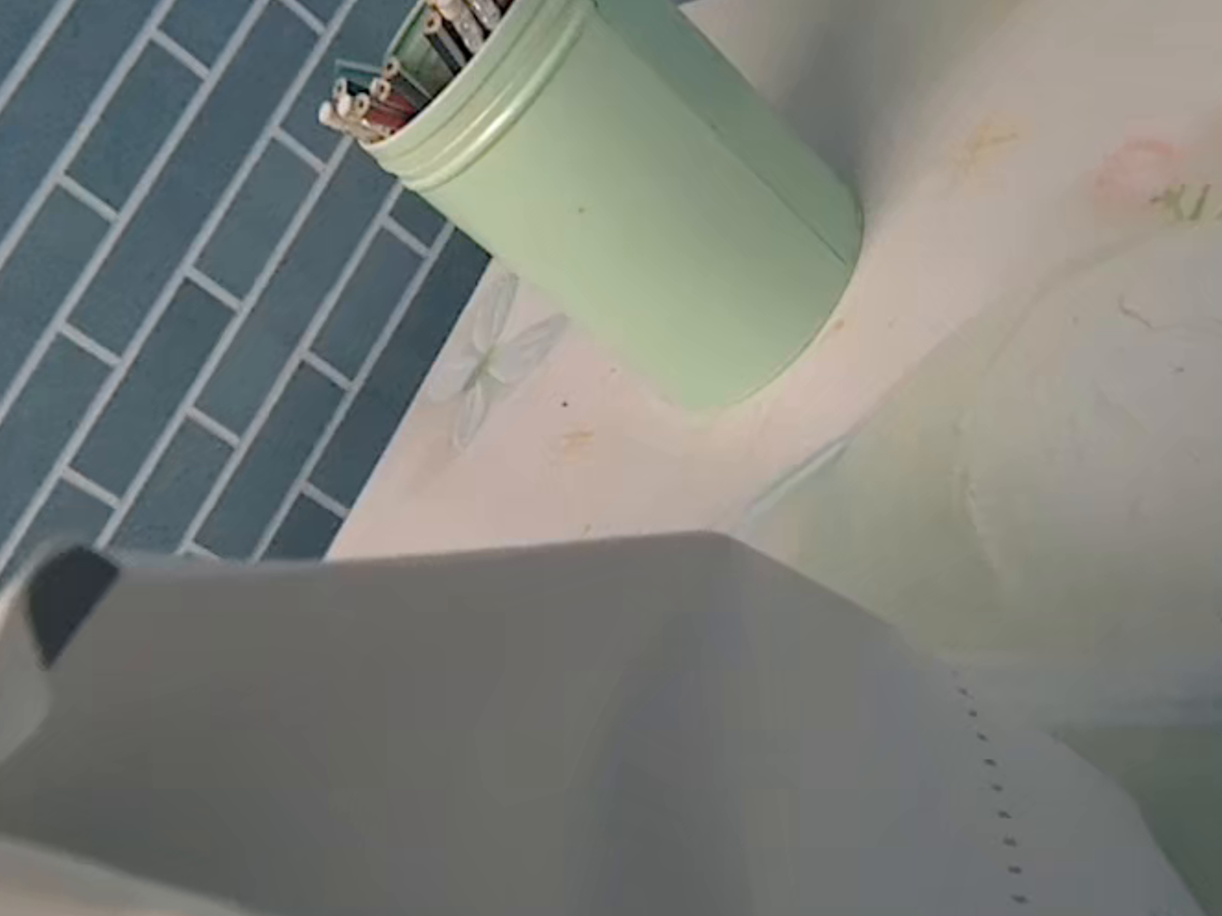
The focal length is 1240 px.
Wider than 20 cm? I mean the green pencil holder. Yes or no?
No
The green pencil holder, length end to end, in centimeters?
15.7 cm
